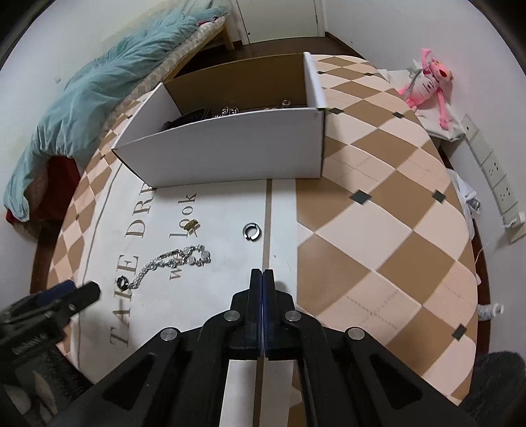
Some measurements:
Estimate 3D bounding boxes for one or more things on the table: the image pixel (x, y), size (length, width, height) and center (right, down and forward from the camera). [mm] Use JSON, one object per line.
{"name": "white cardboard box", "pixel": [280, 135], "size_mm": [180, 129, 70], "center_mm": [-40, -98, 179]}

